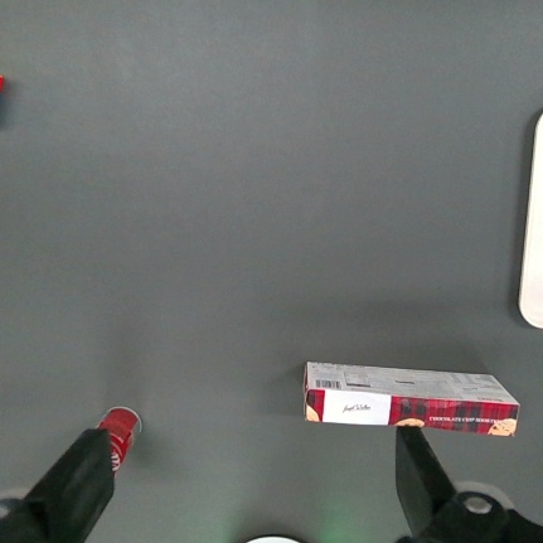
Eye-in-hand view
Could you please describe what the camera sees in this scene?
The view looks down on a plain grey surface, with two dark gripper fingers reaching in from the bottom corners. A flat cookie box with a plaid pattern lies near the right finger, and a red cylindrical item is by the left one. Parts of a few other objects, including a white one with rounded corners on the right, are cut off by the edges of the photo.
How far in front of the tool tip does the red cookie box at <410, 398> sit along the approach axis, ignoring sideways offset (inches)? A rough figure will do.
14 in.
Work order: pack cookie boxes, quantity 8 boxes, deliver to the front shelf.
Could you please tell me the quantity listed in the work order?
8 boxes
Operator check: the red cookie box at <410, 398> left or right of TCP?
Right.
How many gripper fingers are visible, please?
Two gripper fingers are visible.
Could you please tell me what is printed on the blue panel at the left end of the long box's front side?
That panel is actually white rather than blue, and it has small dark script lettering on it.
